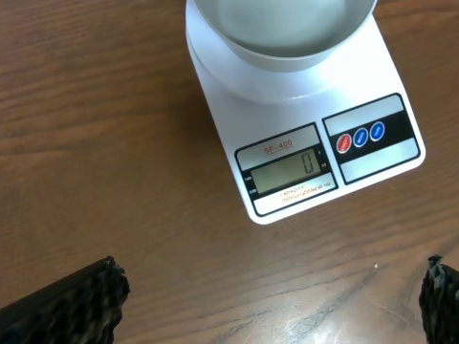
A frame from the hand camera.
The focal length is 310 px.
1. Left/right offset of the white scale seen at [316, 127] with respect to the end effector? Reply in plain English.
The off-center distance of the white scale seen at [316, 127] from the gripper centerline is 3.2 centimetres right.
2. What's the camera's distance to the white scale seen at [316, 127]? Reply in plain English.
Along the camera's viewing axis, the white scale seen at [316, 127] is 24.3 centimetres out.
